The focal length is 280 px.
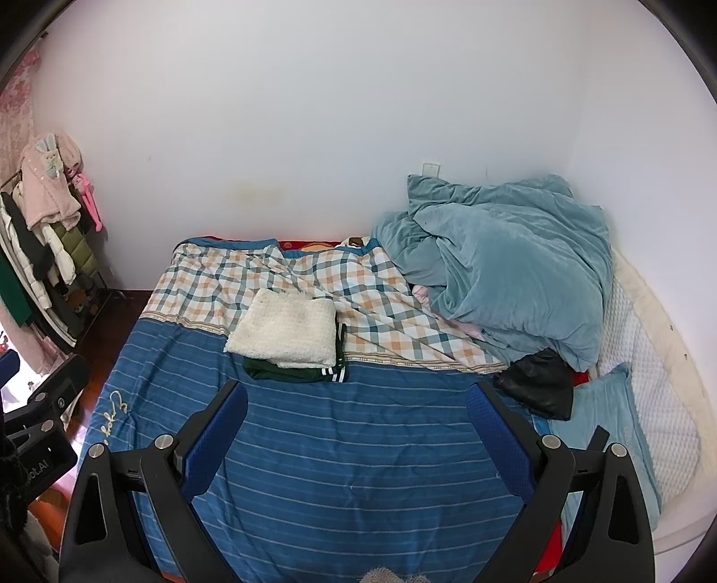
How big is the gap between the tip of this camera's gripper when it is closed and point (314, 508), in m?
0.629

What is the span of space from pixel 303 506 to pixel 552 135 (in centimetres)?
169.2

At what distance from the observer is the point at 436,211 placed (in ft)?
3.287

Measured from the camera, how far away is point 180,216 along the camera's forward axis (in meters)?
1.149

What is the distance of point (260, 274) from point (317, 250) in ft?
0.939

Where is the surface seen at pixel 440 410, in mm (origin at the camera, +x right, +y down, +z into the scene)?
(241, 333, 746)

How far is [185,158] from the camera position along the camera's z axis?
3.124ft

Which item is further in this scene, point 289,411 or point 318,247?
point 318,247

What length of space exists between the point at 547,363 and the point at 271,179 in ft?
4.336

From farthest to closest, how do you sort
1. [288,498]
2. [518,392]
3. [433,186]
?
1. [433,186]
2. [518,392]
3. [288,498]

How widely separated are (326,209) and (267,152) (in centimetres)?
37.5

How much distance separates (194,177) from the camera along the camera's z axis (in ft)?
3.357

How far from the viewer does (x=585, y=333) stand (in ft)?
2.183

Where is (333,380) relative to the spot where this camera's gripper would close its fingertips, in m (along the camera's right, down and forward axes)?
(-0.081, 0.210, 0.669)

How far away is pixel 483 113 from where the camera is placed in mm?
865

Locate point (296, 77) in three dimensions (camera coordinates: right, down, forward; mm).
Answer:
(-245, -849, 779)

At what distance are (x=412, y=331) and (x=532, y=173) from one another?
0.978 m

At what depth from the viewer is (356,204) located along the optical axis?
46.21 inches

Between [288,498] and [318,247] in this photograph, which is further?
[318,247]

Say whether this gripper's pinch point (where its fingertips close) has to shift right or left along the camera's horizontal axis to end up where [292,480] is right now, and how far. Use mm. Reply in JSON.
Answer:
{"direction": "left", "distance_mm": 174}

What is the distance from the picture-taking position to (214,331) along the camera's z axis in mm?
886

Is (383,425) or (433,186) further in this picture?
(433,186)

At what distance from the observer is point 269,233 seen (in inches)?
49.54

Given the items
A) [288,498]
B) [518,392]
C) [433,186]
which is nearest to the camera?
[288,498]

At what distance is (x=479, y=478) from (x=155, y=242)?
1835 mm

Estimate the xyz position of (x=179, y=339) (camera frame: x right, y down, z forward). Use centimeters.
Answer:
(-65.4, 14.7, 83.3)

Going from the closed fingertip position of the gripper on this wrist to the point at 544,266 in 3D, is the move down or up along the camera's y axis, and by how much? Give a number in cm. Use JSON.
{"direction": "up", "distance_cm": 13.7}
